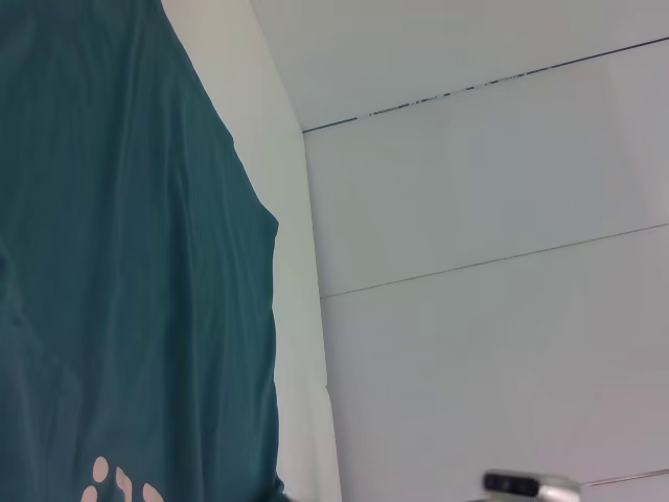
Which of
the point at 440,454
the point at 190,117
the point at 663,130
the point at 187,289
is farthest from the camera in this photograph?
the point at 663,130

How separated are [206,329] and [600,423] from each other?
0.642m

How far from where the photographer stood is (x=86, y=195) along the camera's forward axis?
0.410 m

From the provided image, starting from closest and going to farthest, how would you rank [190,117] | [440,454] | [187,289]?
[187,289] < [190,117] < [440,454]

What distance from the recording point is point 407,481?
0.956 m

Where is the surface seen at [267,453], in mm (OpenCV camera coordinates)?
(-61, 198, 638)

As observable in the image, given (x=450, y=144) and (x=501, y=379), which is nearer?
(x=501, y=379)

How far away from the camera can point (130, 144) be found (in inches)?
19.28

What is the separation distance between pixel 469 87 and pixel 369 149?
0.229 metres

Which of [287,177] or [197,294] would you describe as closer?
[197,294]

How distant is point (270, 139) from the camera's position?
1006 millimetres

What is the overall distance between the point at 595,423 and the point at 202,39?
74.6 centimetres

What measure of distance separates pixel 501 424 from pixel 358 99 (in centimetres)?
66.9

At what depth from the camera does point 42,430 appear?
298 mm

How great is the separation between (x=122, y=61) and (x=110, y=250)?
179 mm

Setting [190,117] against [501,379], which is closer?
[190,117]

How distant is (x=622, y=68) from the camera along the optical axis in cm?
119.6

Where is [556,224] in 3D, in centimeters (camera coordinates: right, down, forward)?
(38.7, -5.3, 108.5)

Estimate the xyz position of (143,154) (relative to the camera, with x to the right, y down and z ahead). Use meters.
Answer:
(-0.147, -0.081, 0.511)

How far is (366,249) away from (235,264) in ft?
1.675

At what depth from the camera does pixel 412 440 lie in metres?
0.981

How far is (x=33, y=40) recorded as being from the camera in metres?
0.390

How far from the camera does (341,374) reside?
1.062m
